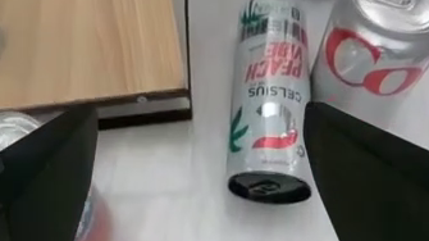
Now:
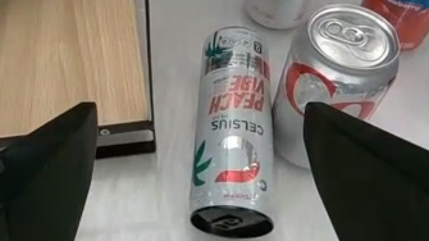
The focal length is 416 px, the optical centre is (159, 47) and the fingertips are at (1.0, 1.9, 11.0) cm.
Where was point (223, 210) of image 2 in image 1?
[261, 176]
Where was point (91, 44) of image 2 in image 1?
[126, 12]
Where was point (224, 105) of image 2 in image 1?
[261, 72]
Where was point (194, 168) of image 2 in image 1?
[230, 135]
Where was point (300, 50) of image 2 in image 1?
[342, 15]
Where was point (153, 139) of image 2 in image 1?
[189, 106]
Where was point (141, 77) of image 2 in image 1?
[177, 45]
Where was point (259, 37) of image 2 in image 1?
[297, 4]
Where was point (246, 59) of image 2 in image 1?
[283, 26]
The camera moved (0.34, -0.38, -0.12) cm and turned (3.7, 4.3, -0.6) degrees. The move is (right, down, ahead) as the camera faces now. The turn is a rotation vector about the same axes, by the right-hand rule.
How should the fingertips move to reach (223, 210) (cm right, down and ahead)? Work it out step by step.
Same point in image 1: (261, 176)
Lens distortion: small
With the camera's turn undone = (261, 176) rotated by (-3.7, -4.3, 0.6) degrees = (229, 205)
Parallax in x = 229 − 223 = 6 px, too small to triangulate
Depth ≈ 25.2 cm
Right of the camera = (x − centre x) × depth ÷ focal length = (223 − 159) × 25.2 ÷ 416 = 3.9 cm
Down from the camera = (y − centre y) × depth ÷ focal length = (210 − 47) × 25.2 ÷ 416 = 9.9 cm
Offset = (right, down, depth) − fingertips = (3.9, 9.9, 25.2) − (1.0, 1.9, 11.0) = (2.9, 8.0, 14.2) cm
Between the fingers? no
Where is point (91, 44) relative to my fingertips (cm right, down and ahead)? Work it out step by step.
Same point in image 1: (126, 12)
Lens distortion: small
With the camera's turn undone = (126, 12) rotated by (-3.7, -4.3, 0.6) degrees = (95, 38)
Parallax in y = 38 − 44 = -6 px, too small to triangulate
Depth ≈ 35.1 cm
Right of the camera = (x − centre x) × depth ÷ focal length = (91 − 159) × 35.1 ÷ 416 = -5.7 cm
Down from the camera = (y − centre y) × depth ÷ focal length = (44 − 47) × 35.1 ÷ 416 = -0.3 cm
Offset = (right, down, depth) − fingertips = (-5.7, -0.3, 35.1) − (1.0, 1.9, 11.0) = (-6.7, -2.2, 24.1) cm
Between the fingers? no
